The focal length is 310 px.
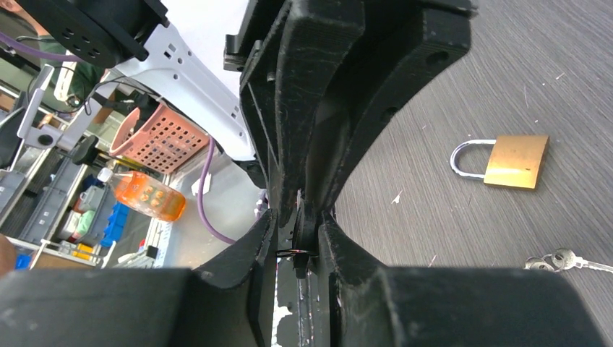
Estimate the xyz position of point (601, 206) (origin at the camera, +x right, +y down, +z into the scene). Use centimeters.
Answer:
(28.2, 2.7, 29.2)

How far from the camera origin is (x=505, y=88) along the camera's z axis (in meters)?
0.414

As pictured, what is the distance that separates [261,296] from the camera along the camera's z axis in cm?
9.2

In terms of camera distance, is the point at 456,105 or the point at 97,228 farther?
the point at 97,228

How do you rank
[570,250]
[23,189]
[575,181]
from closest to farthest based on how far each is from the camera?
[570,250], [575,181], [23,189]

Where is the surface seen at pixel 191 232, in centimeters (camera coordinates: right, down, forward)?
(-26.1, 13.0, 73.6)

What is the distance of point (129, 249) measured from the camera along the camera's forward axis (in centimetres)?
287.0

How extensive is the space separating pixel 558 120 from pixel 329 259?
0.396m

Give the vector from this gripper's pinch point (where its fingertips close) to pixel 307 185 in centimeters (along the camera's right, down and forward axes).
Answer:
(0.5, -1.4, -0.6)

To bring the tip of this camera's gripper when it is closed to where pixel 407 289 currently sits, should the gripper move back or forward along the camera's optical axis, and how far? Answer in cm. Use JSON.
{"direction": "back", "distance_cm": 11.2}

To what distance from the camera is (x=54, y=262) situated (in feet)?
9.824

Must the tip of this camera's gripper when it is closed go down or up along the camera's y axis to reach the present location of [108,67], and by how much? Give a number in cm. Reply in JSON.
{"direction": "up", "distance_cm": 13.0}

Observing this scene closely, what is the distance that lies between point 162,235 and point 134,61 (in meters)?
0.604

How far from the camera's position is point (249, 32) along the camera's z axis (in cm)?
14.1

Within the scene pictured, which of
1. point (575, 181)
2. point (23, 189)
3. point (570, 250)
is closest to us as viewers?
point (570, 250)

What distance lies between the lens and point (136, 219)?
3138mm

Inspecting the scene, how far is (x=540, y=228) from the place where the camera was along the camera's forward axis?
31.4 centimetres

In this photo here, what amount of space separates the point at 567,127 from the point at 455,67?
192 millimetres

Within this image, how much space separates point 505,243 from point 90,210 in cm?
397.9

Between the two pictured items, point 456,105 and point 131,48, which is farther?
point 456,105

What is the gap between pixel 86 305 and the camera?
31mm

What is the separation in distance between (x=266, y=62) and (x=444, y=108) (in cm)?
40.3

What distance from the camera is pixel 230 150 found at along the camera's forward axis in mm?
445

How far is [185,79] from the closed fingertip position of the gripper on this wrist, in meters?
0.272

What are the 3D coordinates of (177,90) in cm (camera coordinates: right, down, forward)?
(-14.3, -9.9, 35.6)

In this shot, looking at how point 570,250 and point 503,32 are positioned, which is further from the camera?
point 503,32

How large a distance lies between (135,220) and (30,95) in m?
2.970
